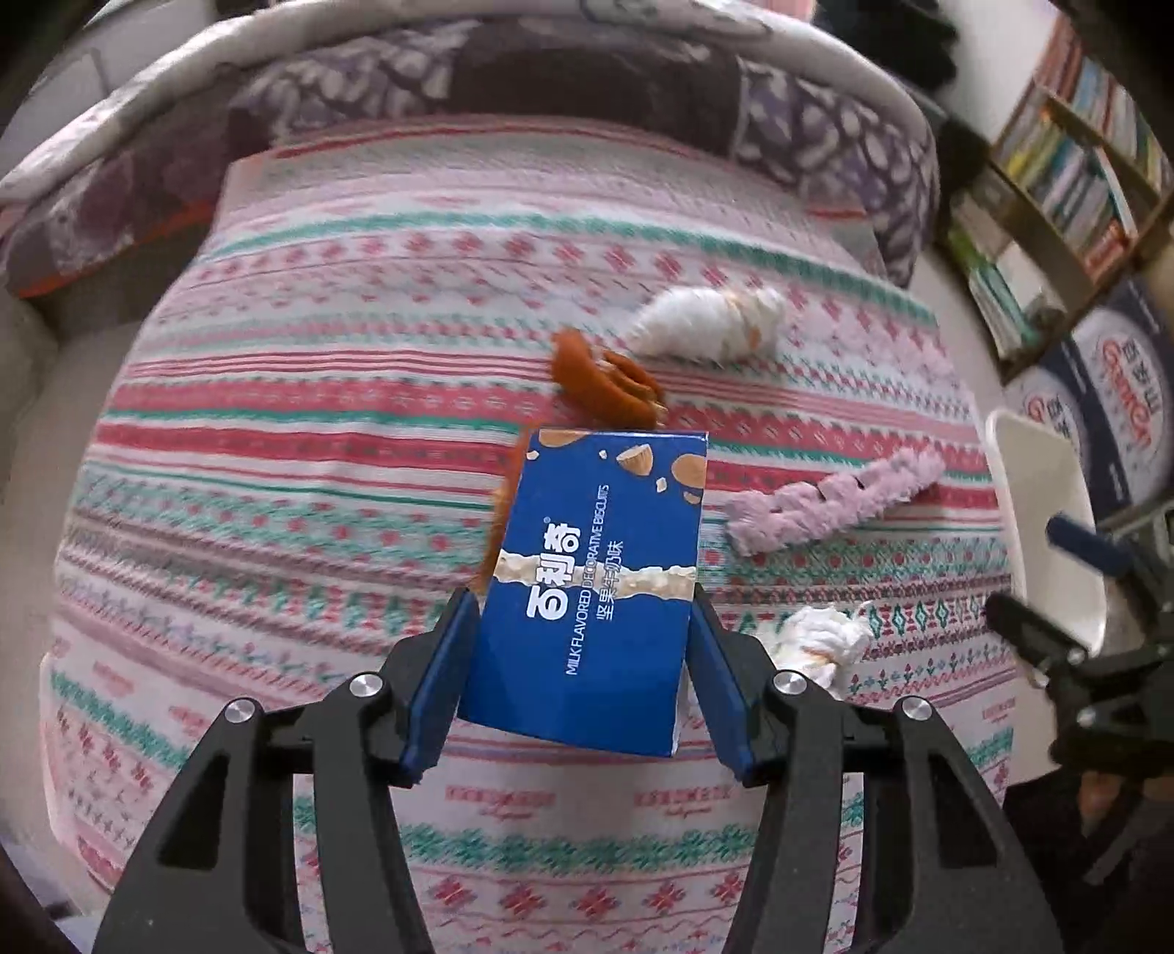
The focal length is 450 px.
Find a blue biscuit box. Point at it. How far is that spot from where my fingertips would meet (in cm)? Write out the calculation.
Where the fingertips would meet: pixel (577, 604), depth ~ 13.1 cm
Blue biscuit box: pixel (602, 579), depth ~ 11.3 cm
Forward = object depth - fingertip depth = 11.3 - 13.1 = -1.8 cm
Right of the fingertips ~ 0.6 cm
Down from the fingertips ~ -1.1 cm
Total distance = sqrt(forward**2 + right**2 + down**2) = sqrt((-1.8)**2 + 0.6**2 + (-1.1)**2) = 2.2 cm
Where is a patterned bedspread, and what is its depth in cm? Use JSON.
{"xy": [293, 456], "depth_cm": 17.6}
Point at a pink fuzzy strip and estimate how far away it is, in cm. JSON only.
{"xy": [829, 505], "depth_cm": 18.0}
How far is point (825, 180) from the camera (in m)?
0.319
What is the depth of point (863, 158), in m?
0.292
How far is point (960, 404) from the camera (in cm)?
23.4
